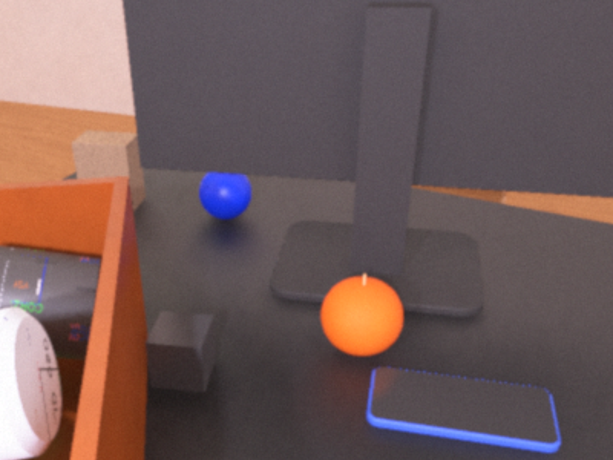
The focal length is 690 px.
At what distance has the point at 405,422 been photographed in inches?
21.59

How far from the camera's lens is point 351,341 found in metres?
0.604

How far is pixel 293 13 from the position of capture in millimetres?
664

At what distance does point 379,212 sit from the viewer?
71.6cm

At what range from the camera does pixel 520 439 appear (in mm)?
537

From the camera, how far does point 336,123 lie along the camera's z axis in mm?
707

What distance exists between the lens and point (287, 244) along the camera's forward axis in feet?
2.633

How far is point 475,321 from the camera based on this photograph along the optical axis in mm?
692

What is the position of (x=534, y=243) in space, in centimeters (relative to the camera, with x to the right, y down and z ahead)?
(26.4, 1.7, 83.9)
